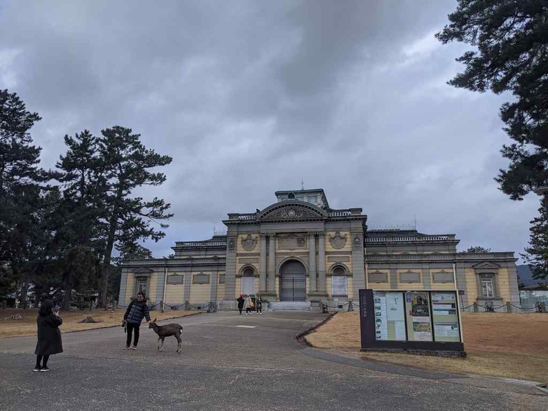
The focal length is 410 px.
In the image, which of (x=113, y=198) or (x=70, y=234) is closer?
(x=70, y=234)

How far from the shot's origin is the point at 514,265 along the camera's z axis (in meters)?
41.9

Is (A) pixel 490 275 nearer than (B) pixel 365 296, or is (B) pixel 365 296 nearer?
(B) pixel 365 296

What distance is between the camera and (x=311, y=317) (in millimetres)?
31516

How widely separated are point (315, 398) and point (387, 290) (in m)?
7.07

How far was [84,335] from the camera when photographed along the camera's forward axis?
1678 centimetres

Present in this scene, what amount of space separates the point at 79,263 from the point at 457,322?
1269 inches

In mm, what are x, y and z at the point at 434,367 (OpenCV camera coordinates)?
(4283, 4302, 10930)

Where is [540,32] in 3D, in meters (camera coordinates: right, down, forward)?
(9.73, -6.34, 15.01)

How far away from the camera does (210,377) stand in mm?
8359

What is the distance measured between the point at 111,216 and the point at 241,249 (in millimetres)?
14496

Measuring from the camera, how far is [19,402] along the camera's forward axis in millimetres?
6363

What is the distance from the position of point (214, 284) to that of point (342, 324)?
26039mm

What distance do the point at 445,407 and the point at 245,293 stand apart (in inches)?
1564

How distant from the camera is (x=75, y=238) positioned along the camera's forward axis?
36938mm

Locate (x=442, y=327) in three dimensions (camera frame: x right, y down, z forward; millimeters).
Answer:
(5377, 3898, 13102)

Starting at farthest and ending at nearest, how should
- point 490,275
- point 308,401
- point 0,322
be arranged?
point 490,275 > point 0,322 > point 308,401

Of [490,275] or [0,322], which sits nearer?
[0,322]

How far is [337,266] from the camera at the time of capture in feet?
145

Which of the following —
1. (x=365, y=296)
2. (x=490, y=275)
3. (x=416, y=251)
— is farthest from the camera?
(x=416, y=251)

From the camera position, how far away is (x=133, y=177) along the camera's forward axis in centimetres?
4578

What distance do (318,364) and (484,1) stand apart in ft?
52.3

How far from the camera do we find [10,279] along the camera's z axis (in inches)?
1358
